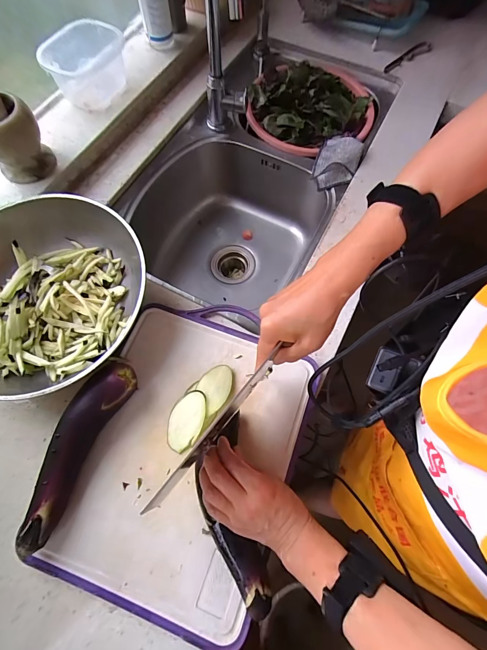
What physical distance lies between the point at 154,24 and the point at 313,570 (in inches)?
39.89

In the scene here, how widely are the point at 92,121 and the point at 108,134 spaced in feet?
0.122

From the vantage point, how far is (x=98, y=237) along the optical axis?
0.551 metres

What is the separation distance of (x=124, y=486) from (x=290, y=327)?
312mm

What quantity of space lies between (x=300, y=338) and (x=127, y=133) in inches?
24.70

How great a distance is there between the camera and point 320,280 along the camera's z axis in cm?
32.3

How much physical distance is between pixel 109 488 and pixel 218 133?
741 mm

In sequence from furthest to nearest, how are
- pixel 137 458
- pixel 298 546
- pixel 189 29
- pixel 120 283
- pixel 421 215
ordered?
pixel 189 29 → pixel 120 283 → pixel 137 458 → pixel 298 546 → pixel 421 215

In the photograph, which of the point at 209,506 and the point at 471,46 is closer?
the point at 209,506

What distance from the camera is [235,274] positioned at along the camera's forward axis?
906mm

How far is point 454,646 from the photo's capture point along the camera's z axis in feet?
0.813

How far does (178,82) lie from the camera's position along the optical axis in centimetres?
75.5

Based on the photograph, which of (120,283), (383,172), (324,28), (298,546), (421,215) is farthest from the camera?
(324,28)

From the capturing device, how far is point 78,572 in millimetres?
391

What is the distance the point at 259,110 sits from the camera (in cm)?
75.9

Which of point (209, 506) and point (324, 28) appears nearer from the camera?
point (209, 506)

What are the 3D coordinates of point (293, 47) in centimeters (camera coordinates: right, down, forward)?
(12.9, -72.3, 83.2)

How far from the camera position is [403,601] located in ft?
0.938

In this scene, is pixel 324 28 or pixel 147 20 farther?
pixel 324 28

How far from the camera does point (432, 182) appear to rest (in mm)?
291

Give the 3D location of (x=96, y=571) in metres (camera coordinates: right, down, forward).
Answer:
(-0.181, 0.302, 0.393)

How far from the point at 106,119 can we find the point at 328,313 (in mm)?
639

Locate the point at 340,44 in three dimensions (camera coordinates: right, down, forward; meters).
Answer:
(0.248, -0.719, 0.820)
